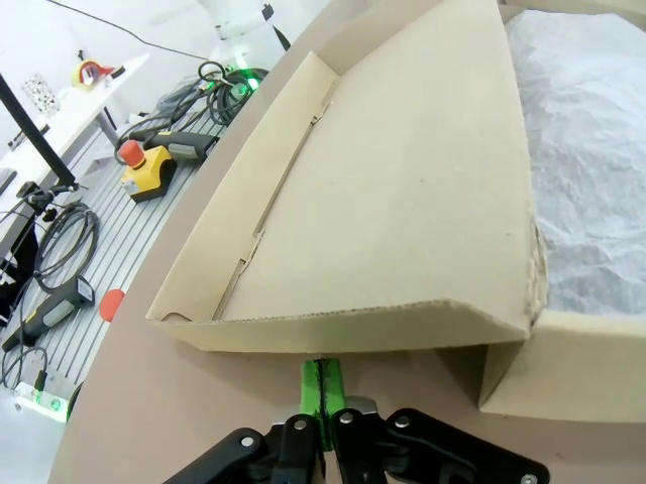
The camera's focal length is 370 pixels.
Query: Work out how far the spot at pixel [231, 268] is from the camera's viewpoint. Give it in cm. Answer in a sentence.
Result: From the viewpoint of this photo, the spot at pixel [231, 268] is 23.5 centimeters away.
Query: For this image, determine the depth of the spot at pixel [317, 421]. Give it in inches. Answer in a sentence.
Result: The spot at pixel [317, 421] appears at a camera distance of 3.9 inches.
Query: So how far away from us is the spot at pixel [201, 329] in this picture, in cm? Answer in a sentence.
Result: The camera sees the spot at pixel [201, 329] at a depth of 16.3 centimeters.
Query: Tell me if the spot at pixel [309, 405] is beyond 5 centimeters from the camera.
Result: yes
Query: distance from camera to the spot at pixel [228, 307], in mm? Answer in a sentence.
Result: In camera coordinates, the spot at pixel [228, 307] has a depth of 224 millimeters.
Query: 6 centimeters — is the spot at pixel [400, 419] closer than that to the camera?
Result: no
